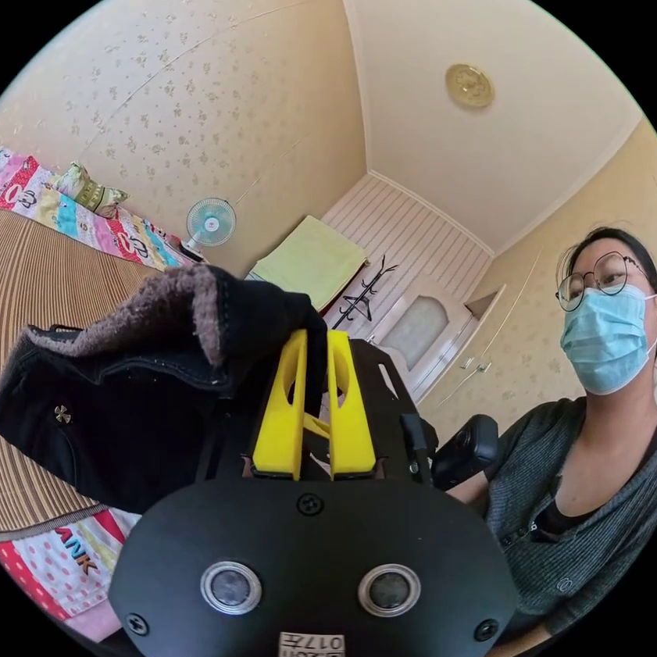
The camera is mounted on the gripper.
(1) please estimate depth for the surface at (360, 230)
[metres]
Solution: I'd say 2.95 m.
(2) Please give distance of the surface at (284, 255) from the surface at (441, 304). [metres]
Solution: I get 2.08 m.
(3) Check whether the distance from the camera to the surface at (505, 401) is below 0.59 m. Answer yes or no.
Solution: No.
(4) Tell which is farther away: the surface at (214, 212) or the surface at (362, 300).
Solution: I'd go with the surface at (362, 300).
